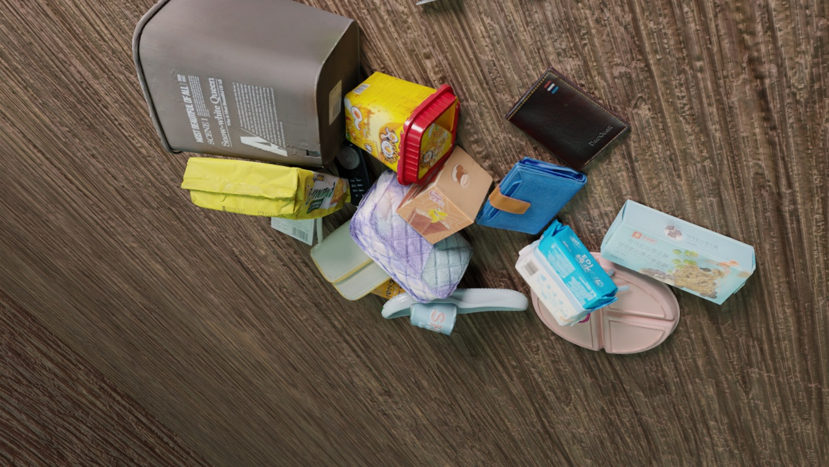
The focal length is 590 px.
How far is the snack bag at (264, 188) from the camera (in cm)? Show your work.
Endpoints: (182, 180), (349, 201)
Physical span: about 23.6 cm
Apparent span = sqrt((349 - 182)^2 + (201 - 180)^2) = 168 px
Distance from the camera = focal length * physical span / apparent span = 590 * 23.6 / 168 = 82.9 cm
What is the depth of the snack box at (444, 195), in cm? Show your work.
Endpoints: (416, 231), (480, 166)
Physical span: about 13.1 cm
Apparent span = sqrt((480 - 416)^2 + (231 - 166)^2) = 91 px
Distance from the camera = focal length * physical span / apparent span = 590 * 13.1 / 91 = 84.9 cm
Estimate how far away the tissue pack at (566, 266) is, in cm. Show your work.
Endpoints: (551, 222), (614, 301)
Physical span: about 14.6 cm
Apparent span = sqrt((614 - 551)^2 + (301 - 222)^2) = 101 px
Distance from the camera = focal length * physical span / apparent span = 590 * 14.6 / 101 = 85.3 cm
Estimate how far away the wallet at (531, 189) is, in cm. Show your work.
Endpoints: (476, 223), (586, 176)
Physical span: about 16.2 cm
Apparent span = sqrt((586 - 476)^2 + (223 - 176)^2) = 120 px
Distance from the camera = focal length * physical span / apparent span = 590 * 16.2 / 120 = 79.7 cm
